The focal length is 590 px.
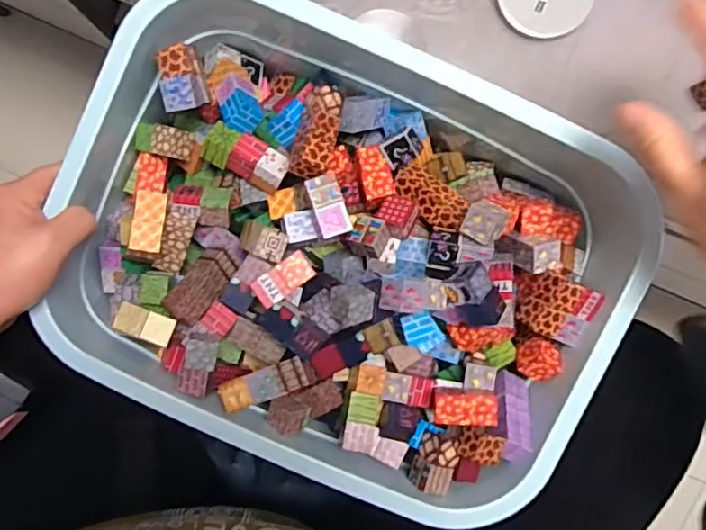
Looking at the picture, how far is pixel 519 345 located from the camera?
44.4 centimetres

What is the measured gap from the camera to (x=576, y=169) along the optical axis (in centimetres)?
46.8

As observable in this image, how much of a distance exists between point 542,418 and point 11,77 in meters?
1.050

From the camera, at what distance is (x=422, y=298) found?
0.382 meters

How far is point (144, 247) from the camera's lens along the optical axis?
37.4cm

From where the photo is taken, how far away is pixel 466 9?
17.53 inches

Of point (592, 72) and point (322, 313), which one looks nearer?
point (322, 313)

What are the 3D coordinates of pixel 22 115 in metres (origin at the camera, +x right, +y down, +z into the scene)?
(-0.623, -0.281, 1.049)

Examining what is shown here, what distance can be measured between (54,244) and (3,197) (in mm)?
44

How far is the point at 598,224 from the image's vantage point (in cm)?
47.0

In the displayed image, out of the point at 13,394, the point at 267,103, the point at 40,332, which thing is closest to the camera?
the point at 13,394

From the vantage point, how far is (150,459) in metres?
0.435

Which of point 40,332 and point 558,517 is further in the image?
point 558,517

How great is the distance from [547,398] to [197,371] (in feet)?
0.826

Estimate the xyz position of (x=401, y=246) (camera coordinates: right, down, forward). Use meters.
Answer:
(0.031, -0.012, 0.416)

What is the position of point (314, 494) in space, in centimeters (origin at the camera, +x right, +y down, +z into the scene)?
(-4.2, 24.5, 61.4)

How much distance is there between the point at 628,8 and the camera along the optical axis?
1.467 feet

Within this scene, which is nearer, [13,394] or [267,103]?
[13,394]

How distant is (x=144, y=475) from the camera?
439 millimetres

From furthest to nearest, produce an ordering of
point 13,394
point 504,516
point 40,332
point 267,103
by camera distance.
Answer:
point 267,103
point 504,516
point 40,332
point 13,394

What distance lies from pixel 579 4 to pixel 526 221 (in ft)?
0.515

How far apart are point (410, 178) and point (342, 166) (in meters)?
0.048
